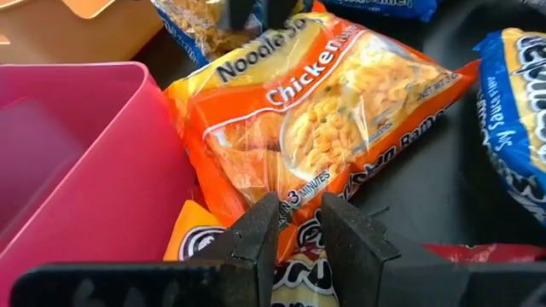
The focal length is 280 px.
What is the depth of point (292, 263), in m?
0.102
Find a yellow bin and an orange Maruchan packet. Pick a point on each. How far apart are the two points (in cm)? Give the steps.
Yellow bin: at (55, 31), depth ≈ 20.9 cm
Orange Maruchan packet: at (302, 110), depth ≈ 13.1 cm
Gap across the image ≈ 19.5 cm
Depth gap = 20.9 - 13.1 = 7.8 cm
Total distance = sqrt(gap across the image^2 + depth gap^2) = sqrt(19.5^2 + 7.8^2) = 21.0 cm
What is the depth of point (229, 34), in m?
0.193
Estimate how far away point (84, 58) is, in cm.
23.2
